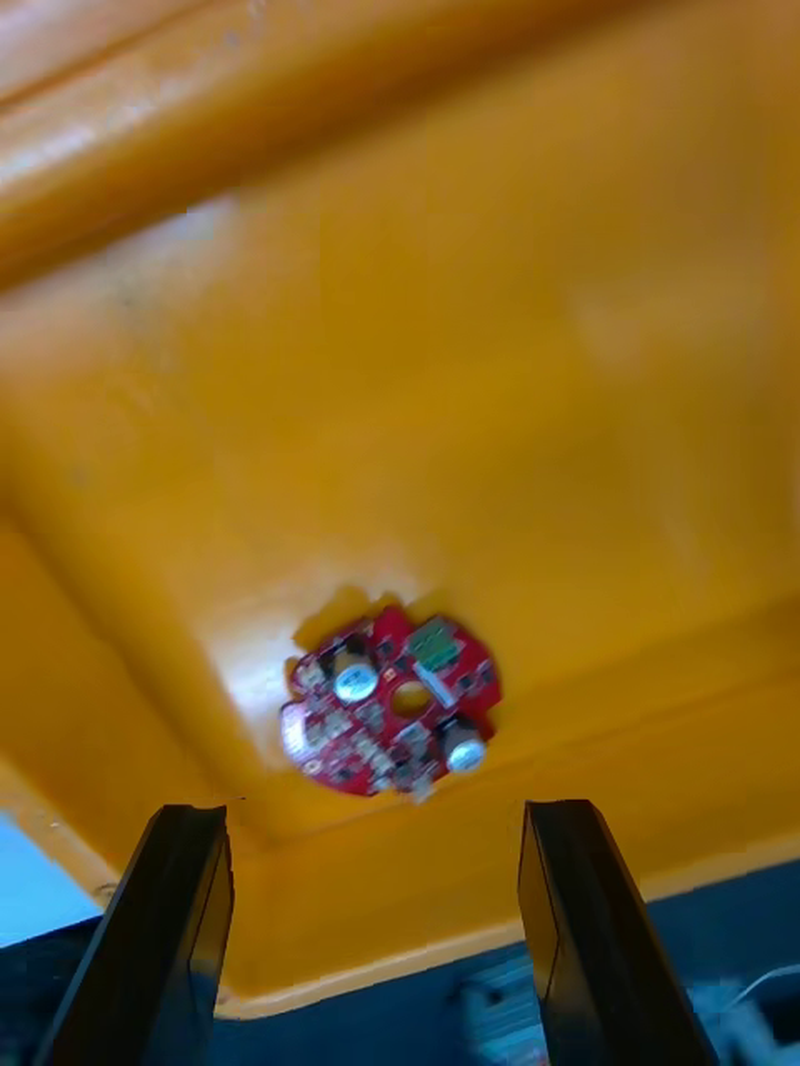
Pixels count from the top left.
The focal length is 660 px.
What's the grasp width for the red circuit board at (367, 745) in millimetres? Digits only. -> 93
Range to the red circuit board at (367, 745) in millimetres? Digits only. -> 270
